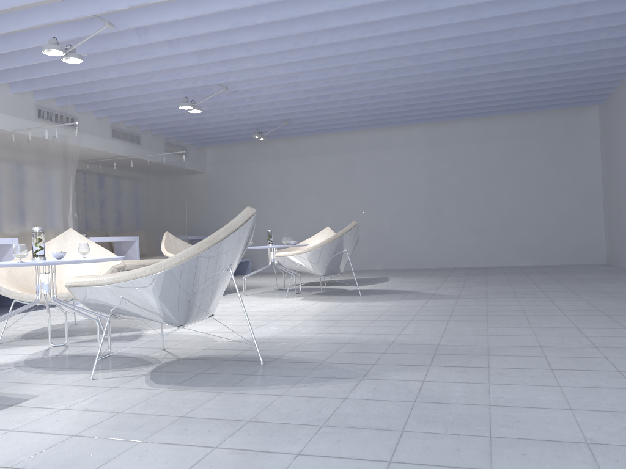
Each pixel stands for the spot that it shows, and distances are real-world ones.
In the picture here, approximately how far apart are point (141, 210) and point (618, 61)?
6660mm

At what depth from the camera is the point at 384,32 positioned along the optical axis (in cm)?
499

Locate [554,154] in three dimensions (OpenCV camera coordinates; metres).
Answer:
(3.93, -1.31, 8.83)

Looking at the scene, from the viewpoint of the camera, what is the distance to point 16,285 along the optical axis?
3767 mm

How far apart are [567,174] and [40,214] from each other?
7696 millimetres

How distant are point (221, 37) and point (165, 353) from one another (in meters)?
3.32

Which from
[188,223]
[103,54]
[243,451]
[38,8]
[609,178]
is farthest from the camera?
[188,223]

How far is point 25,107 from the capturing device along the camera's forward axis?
257 inches

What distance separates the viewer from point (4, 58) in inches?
215

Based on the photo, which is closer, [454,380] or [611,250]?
[454,380]

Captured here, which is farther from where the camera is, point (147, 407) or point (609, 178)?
point (609, 178)

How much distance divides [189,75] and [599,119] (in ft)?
21.2

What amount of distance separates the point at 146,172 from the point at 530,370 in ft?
23.0

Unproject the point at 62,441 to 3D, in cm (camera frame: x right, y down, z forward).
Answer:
(-77, 63, 166)

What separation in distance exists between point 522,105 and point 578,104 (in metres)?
0.88

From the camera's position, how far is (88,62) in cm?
557

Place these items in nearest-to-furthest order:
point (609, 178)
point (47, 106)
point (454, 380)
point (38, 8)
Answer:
point (454, 380) → point (38, 8) → point (47, 106) → point (609, 178)

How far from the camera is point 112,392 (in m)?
2.19

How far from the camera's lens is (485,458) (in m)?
1.40

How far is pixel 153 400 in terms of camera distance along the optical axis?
2054 millimetres

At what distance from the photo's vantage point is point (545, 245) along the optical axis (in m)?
8.88

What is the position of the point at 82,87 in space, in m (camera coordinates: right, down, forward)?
(-2.74, -1.75, 6.44)
